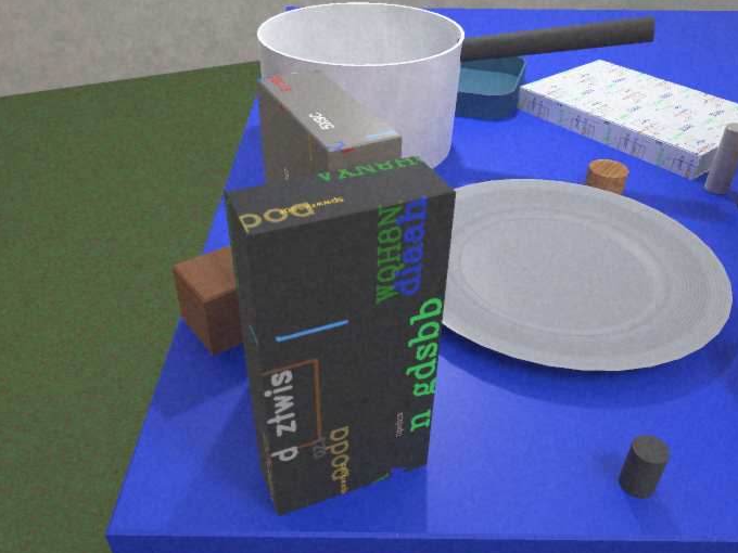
### From the viewpoint of this shot, is the cylinder near 607,176 under 40 cm away? Yes or no?
No

### depth from camera for the book near 641,115
71.9 cm

### The plate near 579,277 or the cube near 210,299: which one is farther away from the camera?
The plate

### Does the spot at 341,189 appear closer to the camera than the spot at 460,539 in this picture? Yes or no?
Yes

